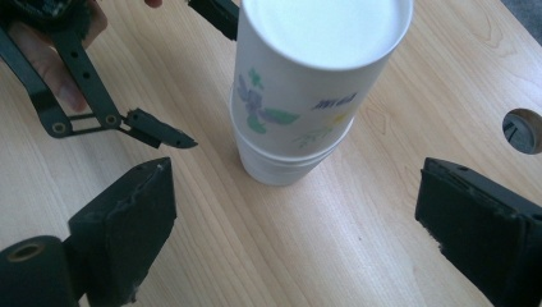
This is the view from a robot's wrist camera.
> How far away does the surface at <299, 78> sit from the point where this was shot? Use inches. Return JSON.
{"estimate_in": 3.9}
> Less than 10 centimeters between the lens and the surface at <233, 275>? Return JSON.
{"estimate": false}
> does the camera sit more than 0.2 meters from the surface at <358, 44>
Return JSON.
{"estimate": false}
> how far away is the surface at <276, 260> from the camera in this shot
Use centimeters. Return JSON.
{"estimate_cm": 24.6}
